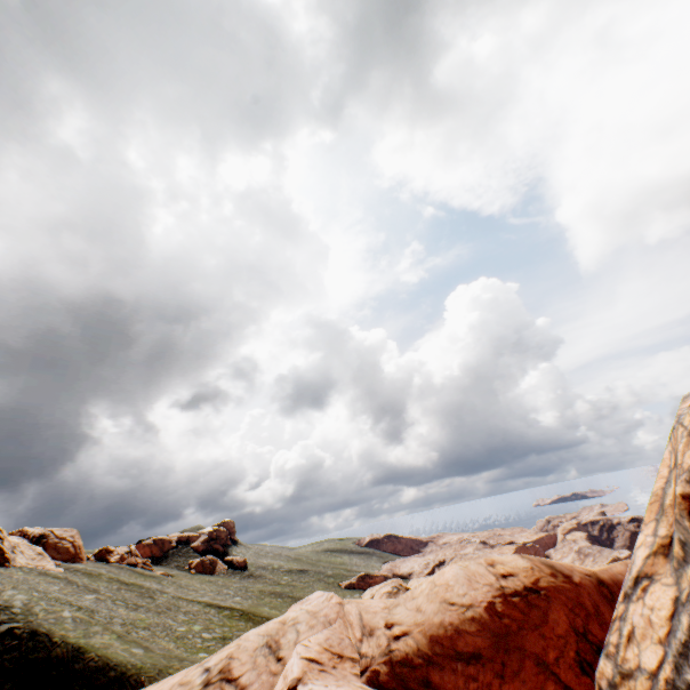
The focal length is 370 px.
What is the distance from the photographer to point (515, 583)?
15169 mm

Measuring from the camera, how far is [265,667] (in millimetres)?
14666

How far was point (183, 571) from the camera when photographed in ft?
257

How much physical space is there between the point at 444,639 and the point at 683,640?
867 centimetres

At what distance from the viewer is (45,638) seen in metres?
24.4

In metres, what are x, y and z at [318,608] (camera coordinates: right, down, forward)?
(-1.30, 12.48, 17.61)

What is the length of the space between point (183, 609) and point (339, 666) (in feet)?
171

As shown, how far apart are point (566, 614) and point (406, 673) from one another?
624cm

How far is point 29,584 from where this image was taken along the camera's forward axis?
42817mm

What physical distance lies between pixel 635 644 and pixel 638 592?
3.74ft

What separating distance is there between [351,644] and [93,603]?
4783 centimetres

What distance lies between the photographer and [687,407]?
1168cm

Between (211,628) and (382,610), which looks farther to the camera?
(211,628)

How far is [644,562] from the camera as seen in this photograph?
31.3ft

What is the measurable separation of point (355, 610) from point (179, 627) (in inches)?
1661

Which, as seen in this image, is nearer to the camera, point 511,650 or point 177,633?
point 511,650

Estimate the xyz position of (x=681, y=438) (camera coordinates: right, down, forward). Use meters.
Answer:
(8.27, 2.29, 9.21)

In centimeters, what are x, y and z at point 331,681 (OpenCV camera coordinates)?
(-48, 1178, 1307)

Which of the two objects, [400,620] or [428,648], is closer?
[428,648]

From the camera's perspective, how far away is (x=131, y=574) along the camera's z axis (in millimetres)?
62834

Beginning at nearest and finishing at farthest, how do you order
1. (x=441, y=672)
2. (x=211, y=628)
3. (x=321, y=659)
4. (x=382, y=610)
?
(x=441, y=672), (x=321, y=659), (x=382, y=610), (x=211, y=628)

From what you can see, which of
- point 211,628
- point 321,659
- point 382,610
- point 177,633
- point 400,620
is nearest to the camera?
point 321,659

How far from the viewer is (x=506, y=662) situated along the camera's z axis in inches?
519
